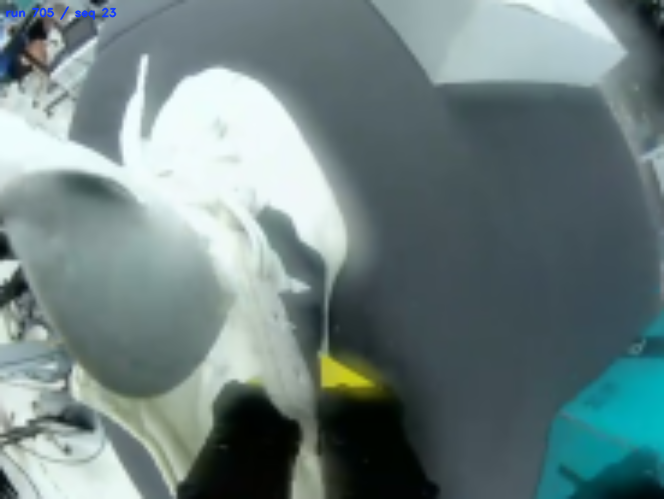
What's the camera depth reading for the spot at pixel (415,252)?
The camera is 18 centimeters from the spot at pixel (415,252).
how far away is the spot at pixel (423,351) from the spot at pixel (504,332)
About 7 centimeters apart.
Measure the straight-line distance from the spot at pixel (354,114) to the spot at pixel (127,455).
My estimate is 36 centimeters.
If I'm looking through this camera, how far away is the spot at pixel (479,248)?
Close to 18 centimeters.
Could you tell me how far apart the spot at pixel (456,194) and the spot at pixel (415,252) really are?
Somewhere around 5 centimeters.
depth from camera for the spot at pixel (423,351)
About 17 centimeters from the camera.
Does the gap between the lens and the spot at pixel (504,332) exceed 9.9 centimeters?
yep
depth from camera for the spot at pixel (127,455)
Roughly 15 centimeters from the viewpoint.
